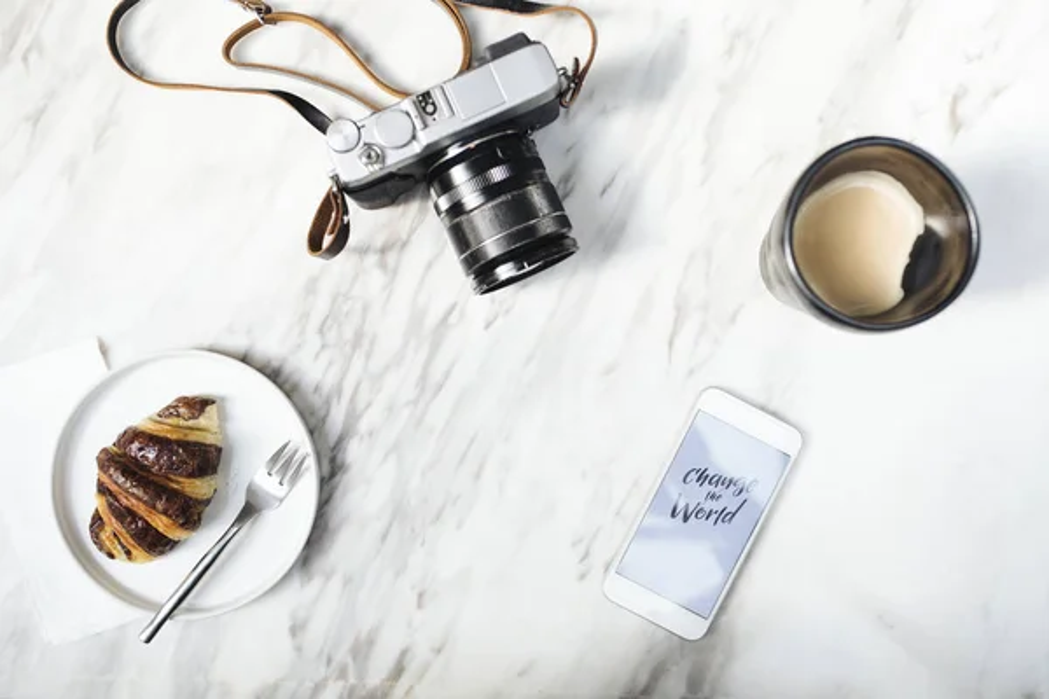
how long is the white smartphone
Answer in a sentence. In the real world, the longest dimension of the white smartphone is about 5.3 inches.
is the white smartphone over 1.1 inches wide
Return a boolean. true
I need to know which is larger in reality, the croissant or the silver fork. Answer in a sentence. The larger object between the croissant and the silver fork turns out to be the silver fork.
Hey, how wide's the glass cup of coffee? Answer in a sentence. For the glass cup of coffee, the width is 4.0 inches.
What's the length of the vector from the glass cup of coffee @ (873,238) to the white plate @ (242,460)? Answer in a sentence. The glass cup of coffee @ (873,238) and the white plate @ (242,460) are 14.7 inches apart.
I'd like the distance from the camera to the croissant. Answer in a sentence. The camera is separated from the croissant by 29.5 inches.
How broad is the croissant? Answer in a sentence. The croissant has a width of 2.6 inches.
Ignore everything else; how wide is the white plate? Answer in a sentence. The true width of the white plate is 6.0 inches.
